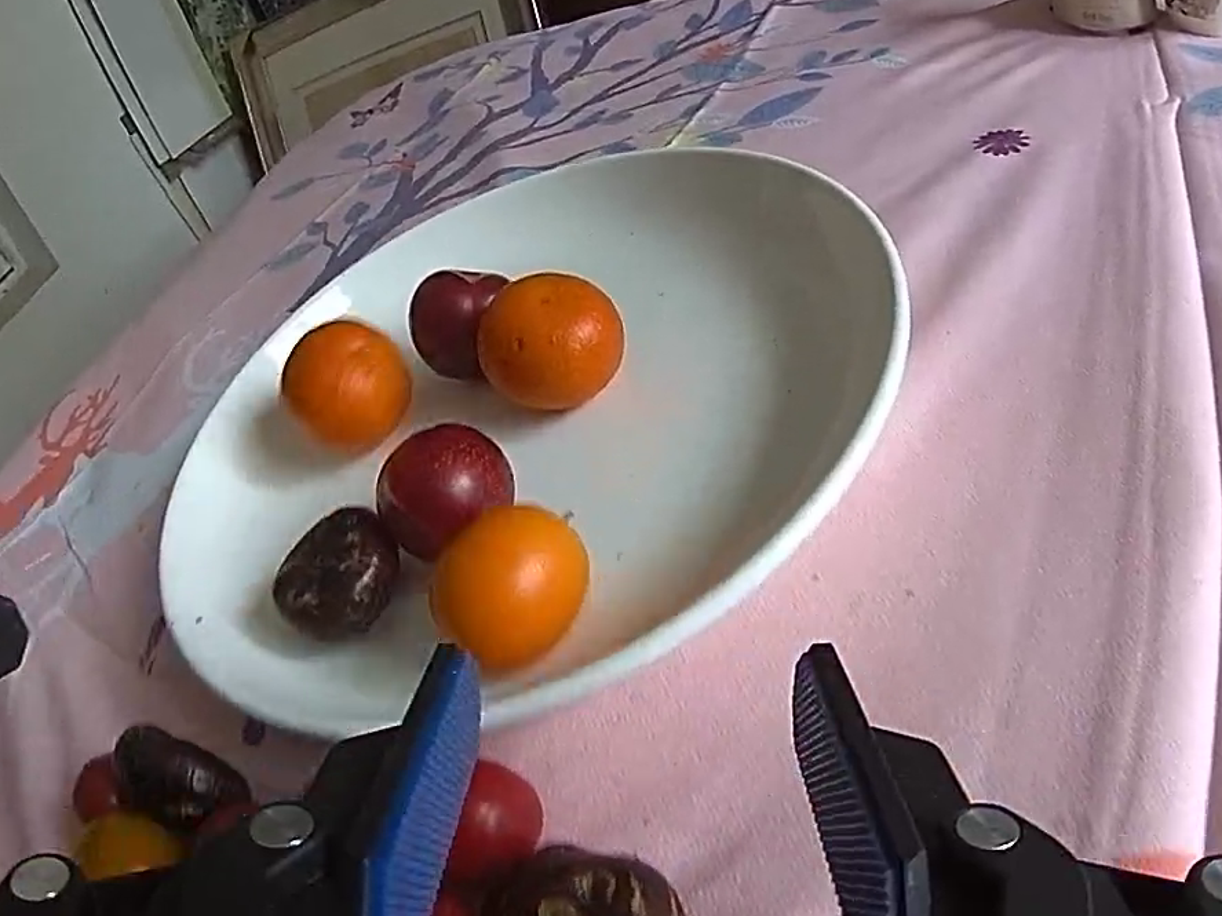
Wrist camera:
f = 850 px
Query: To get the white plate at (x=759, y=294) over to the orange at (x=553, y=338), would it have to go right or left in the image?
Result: left
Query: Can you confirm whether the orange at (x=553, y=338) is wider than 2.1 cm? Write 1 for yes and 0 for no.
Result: 1
